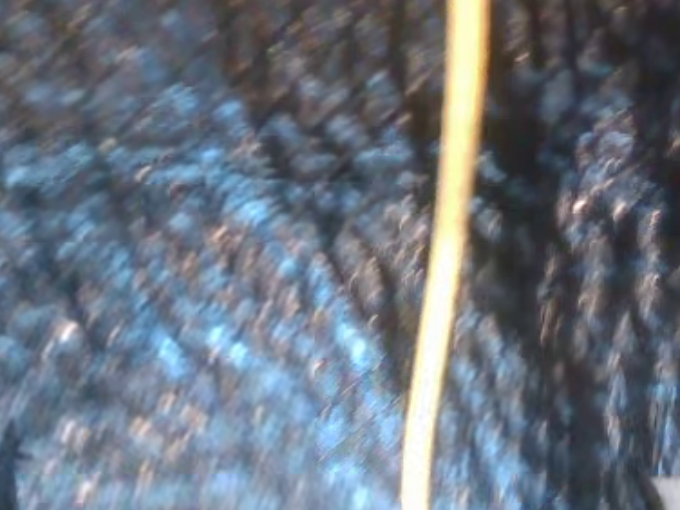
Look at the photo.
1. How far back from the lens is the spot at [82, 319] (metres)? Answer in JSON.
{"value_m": 0.213}
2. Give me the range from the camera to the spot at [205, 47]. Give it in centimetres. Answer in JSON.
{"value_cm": 19.5}
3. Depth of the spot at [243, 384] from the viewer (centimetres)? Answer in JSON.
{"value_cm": 22.5}
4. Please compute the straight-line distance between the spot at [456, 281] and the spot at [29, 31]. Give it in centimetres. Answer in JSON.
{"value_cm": 9.4}
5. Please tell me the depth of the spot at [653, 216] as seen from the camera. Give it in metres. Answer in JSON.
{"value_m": 0.221}
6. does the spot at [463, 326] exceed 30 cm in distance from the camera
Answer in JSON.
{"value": false}
